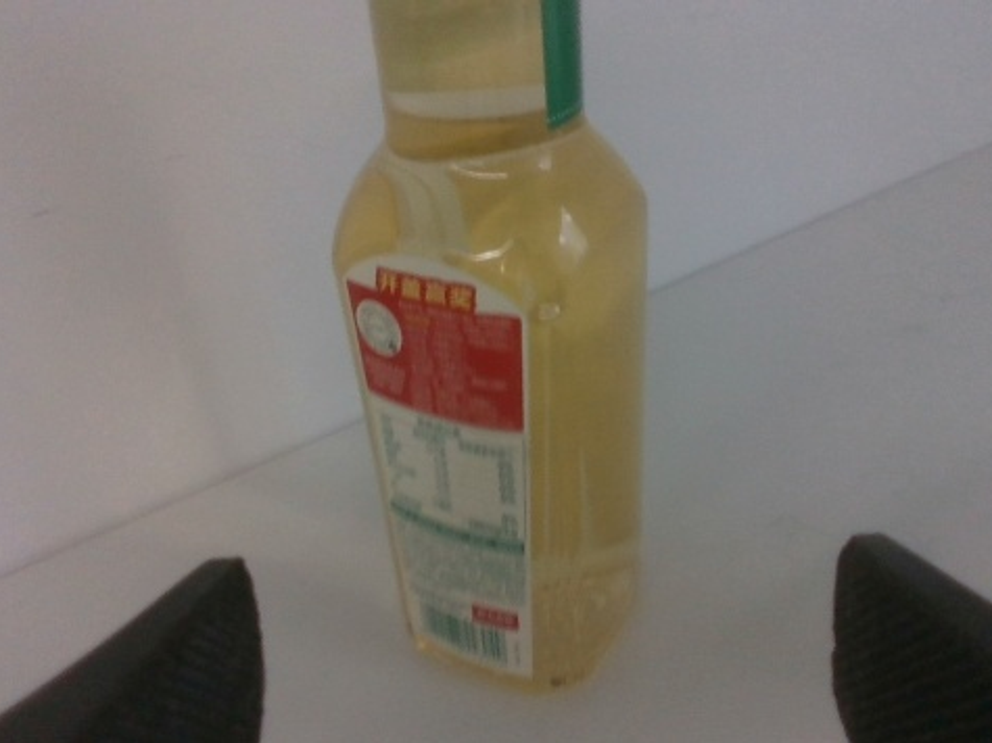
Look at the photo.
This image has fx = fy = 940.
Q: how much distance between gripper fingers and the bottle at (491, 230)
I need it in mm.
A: 86 millimetres
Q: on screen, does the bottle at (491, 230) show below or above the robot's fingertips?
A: above
